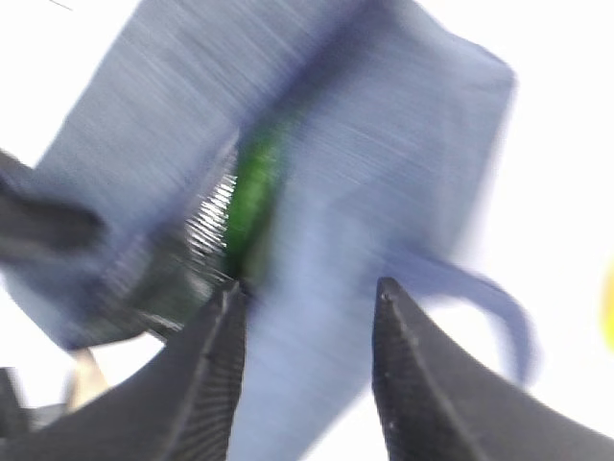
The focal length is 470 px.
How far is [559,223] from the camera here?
23.4 centimetres

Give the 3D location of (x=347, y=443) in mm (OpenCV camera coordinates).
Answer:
(25, 148, 304)

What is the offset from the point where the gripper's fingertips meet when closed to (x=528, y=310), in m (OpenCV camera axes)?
(0.112, 0.024, 0.120)

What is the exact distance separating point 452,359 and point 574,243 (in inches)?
7.11

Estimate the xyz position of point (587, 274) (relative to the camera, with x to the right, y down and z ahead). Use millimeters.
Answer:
(132, 29, 226)

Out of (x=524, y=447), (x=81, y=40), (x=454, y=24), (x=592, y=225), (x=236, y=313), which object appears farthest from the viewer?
(x=81, y=40)

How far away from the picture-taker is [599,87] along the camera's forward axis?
0.23 metres

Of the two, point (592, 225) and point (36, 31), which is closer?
point (592, 225)

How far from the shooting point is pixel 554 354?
9.18 inches

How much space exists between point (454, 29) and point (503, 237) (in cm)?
12.3

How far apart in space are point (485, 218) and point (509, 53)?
0.292 feet

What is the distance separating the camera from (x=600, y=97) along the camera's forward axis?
22.6 centimetres

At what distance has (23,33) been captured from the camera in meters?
0.74

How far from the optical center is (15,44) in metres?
0.76

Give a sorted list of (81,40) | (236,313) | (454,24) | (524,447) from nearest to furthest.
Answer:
(524,447) → (236,313) → (454,24) → (81,40)

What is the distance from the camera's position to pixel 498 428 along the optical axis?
62 mm

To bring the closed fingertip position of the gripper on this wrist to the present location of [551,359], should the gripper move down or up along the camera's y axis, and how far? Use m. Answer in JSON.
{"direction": "down", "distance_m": 0.047}

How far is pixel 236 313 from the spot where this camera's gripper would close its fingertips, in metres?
0.02

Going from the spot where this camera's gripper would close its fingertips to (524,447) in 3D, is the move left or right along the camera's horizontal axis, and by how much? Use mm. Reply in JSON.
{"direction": "right", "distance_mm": 27}

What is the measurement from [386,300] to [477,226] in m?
0.17

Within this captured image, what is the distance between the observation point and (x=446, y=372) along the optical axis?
78 millimetres

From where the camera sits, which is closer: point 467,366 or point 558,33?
point 467,366

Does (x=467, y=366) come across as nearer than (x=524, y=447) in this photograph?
No

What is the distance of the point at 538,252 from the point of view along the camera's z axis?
0.24 metres

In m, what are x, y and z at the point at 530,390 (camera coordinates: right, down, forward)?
(0.110, 0.089, 0.238)

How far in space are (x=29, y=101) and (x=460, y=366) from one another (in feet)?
2.61

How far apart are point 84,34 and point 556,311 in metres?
0.61
